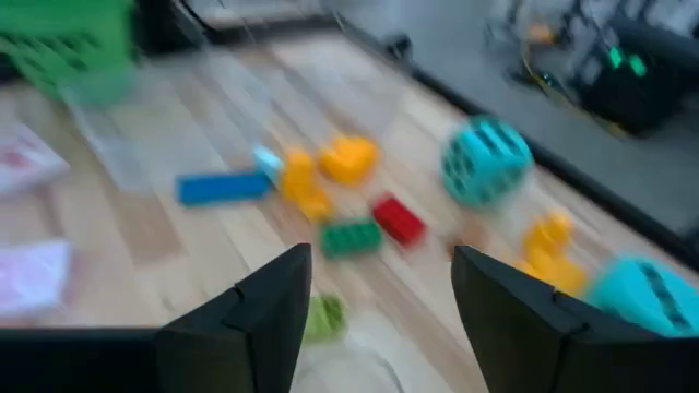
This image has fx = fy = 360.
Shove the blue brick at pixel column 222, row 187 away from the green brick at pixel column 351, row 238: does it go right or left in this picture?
left
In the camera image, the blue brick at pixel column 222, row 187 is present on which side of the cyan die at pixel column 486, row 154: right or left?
left
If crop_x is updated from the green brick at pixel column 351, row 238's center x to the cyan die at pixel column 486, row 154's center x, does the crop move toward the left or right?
right
